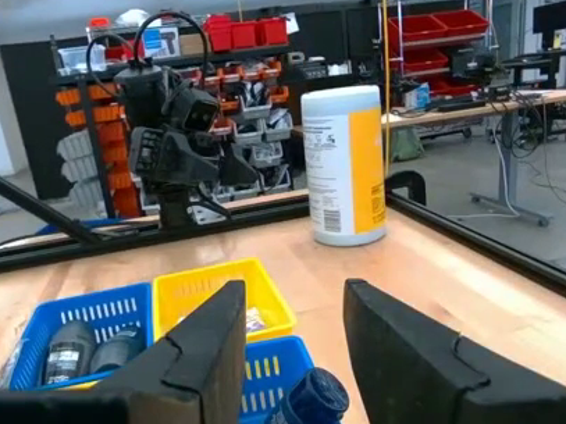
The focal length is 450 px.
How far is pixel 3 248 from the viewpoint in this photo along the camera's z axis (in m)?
0.631

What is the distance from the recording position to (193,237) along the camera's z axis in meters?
0.653

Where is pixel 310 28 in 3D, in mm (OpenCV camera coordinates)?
(246, -1683, 4183)

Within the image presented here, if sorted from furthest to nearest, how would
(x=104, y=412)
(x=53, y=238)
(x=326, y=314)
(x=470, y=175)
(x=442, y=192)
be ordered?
(x=470, y=175) > (x=442, y=192) > (x=53, y=238) > (x=326, y=314) > (x=104, y=412)

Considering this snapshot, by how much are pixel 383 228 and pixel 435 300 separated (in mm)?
186

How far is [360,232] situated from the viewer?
59.5 centimetres

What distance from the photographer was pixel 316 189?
0.618 m

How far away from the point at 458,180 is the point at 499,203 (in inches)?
23.83

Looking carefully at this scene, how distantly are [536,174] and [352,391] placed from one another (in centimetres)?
364.1

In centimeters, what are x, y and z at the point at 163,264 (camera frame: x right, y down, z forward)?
(-15.1, 6.6, 55.5)

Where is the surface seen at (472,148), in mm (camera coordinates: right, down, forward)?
(1727, -586, 4279)

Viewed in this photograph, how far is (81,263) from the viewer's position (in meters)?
0.578

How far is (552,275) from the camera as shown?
17.95 inches

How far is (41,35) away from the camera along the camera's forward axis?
163.56 inches

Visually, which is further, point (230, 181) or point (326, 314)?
point (230, 181)

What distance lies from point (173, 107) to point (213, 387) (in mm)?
537

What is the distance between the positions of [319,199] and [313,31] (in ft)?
12.914

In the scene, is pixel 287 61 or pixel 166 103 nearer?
pixel 166 103

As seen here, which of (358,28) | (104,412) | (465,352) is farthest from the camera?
(358,28)

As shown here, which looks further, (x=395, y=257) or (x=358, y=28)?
(x=358, y=28)

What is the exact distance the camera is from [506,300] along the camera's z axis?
43.4 cm

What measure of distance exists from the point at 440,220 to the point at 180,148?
0.353 meters

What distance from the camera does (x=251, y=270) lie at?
41.7cm
